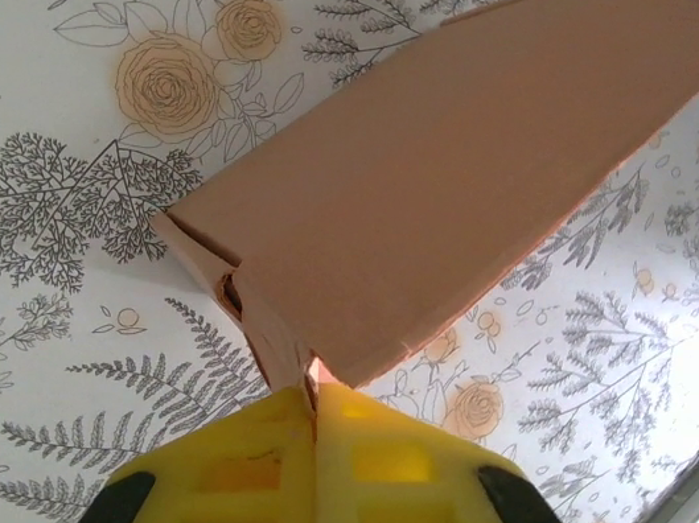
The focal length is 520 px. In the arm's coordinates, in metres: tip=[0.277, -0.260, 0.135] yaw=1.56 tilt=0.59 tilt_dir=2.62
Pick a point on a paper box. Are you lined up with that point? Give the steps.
Paper box: at (435, 172)
Going straight down, the gripper lands at: (223, 325)
Error right in the image: about 0.030 m
Error up in the image: about 0.046 m
Image right, in the arm's axes = (cos(yaw), sin(yaw)) = (cos(1.56), sin(1.56)) = (0.011, 1.000)
Image up, in the arm's axes = (-sin(yaw), cos(yaw)) = (-1.000, 0.011)
Move = error right * image right + error up * image up = 0.030 * (0.011, 1.000) + 0.046 * (-1.000, 0.011) = (-0.046, 0.031) m
Target = tip + move = (0.277, -0.260) + (-0.046, 0.031) = (0.231, -0.229) m
Distance to move = sqrt((-0.046)^2 + 0.031^2) = 0.055 m
Lined up (within 0.02 m)? 0.055 >= 0.02, so no
